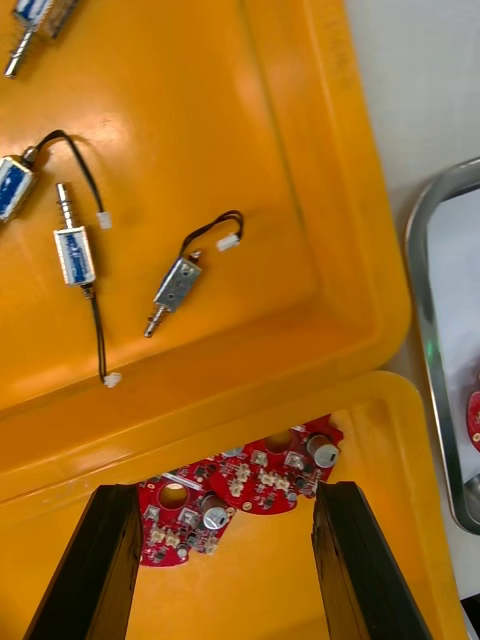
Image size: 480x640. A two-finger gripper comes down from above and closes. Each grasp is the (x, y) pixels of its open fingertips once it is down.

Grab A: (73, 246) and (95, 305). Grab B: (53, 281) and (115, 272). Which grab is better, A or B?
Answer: B

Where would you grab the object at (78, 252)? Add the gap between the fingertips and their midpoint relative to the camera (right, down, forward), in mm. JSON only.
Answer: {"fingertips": [[28, 271], [135, 258]], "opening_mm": 59, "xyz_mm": [-83, -25, 218]}

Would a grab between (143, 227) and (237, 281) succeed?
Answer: Yes

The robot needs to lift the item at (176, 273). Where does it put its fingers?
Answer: [[164, 232], [221, 273]]

